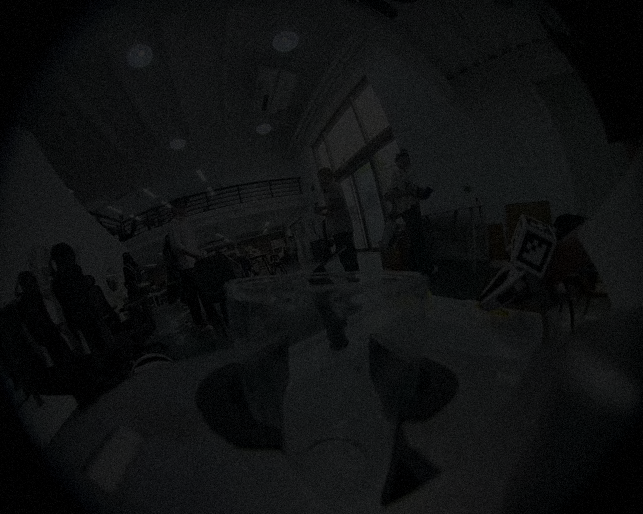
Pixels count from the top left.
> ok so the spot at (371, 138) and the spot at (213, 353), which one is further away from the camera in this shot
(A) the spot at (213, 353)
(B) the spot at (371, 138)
B
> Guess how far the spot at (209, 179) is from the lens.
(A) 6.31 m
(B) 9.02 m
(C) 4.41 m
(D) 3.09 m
C
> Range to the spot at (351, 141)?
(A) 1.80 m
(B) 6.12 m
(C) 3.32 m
C
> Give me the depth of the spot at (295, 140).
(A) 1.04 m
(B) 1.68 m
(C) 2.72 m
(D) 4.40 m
D
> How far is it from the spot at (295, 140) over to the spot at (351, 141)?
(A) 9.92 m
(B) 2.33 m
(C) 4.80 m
B
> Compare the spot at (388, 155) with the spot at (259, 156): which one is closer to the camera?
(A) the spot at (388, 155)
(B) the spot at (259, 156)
A
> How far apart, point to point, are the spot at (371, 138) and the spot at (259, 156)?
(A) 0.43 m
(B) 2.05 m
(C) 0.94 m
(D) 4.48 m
D
